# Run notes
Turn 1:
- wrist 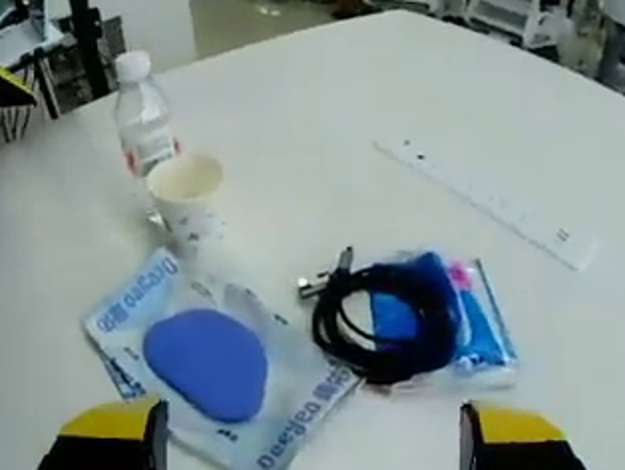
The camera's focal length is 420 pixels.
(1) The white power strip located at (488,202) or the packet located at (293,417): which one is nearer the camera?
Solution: It's the packet.
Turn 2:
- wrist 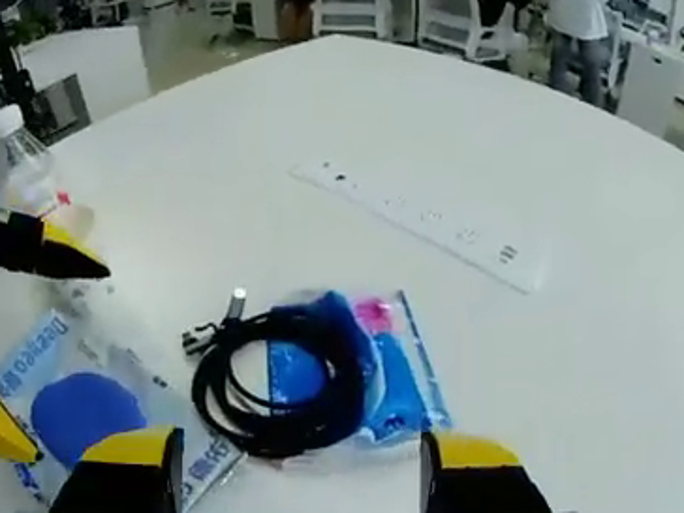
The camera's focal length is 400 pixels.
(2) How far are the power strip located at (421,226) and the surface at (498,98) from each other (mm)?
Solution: The distance is about 420 millimetres.
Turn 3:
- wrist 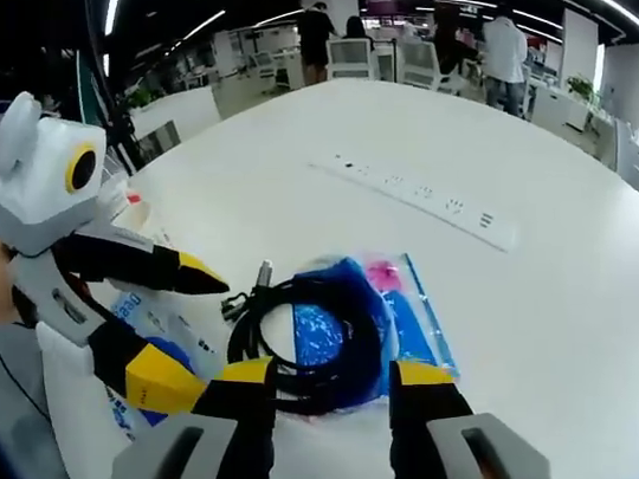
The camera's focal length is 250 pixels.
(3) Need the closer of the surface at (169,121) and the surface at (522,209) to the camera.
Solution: the surface at (522,209)
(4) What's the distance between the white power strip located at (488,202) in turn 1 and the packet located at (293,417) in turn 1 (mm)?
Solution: Looks like 318 millimetres.
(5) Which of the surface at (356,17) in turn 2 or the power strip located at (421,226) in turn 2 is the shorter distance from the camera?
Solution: Looks like the power strip located at (421,226) in turn 2.
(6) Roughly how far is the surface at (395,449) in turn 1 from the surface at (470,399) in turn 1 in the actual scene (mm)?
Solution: I'd say 70 millimetres.
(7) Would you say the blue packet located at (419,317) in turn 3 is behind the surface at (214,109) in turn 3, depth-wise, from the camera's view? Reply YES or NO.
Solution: NO
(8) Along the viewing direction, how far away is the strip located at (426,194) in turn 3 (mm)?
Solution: Estimated at 279 millimetres.
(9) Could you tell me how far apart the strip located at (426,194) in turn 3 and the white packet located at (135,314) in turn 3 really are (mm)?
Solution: Just about 355 millimetres.
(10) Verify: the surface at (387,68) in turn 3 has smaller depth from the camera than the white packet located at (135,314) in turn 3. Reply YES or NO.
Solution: NO
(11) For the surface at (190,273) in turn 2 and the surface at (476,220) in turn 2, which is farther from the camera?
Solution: The surface at (476,220) in turn 2, by depth.
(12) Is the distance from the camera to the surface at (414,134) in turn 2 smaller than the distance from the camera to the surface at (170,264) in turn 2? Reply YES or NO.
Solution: NO
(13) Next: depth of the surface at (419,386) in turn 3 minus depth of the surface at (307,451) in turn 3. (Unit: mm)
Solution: Something like -46 millimetres.
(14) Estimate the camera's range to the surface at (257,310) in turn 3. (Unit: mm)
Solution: Around 193 millimetres.
